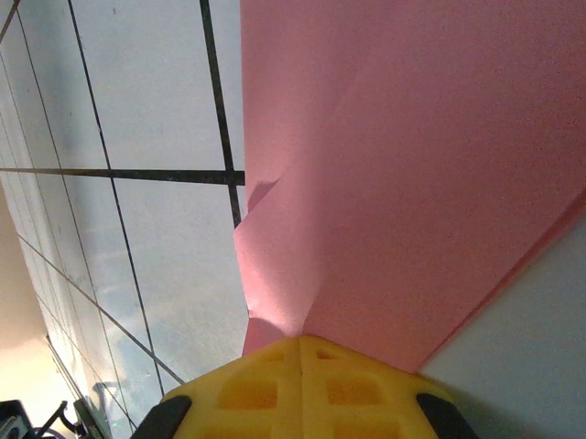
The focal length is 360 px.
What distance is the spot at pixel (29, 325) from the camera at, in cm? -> 63.6
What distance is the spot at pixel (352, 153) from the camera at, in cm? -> 6.6
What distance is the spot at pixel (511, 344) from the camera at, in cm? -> 5.6
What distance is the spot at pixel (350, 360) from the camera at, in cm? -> 7.5
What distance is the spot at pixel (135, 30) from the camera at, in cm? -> 11.6
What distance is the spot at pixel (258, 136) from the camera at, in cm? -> 8.4
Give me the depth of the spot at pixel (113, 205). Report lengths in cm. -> 17.9
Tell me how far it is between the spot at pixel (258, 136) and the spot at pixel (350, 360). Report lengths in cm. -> 5.3
